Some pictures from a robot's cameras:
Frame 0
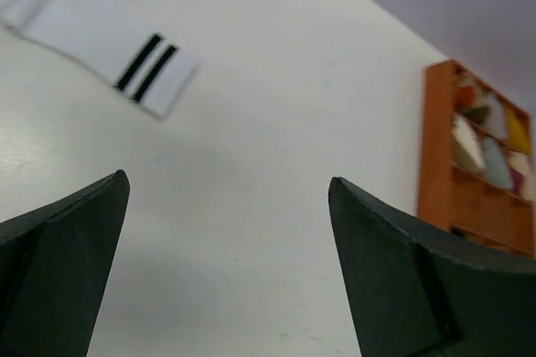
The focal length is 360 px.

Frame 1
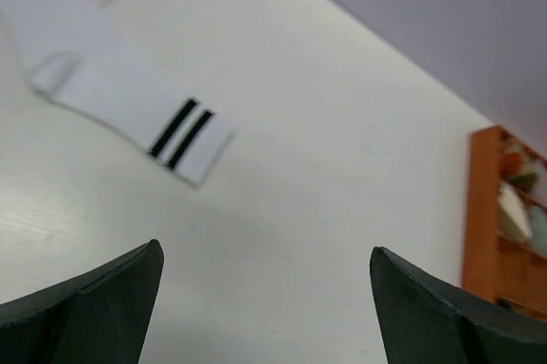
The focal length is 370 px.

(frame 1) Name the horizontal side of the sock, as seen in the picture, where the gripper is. Right
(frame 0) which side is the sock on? Left
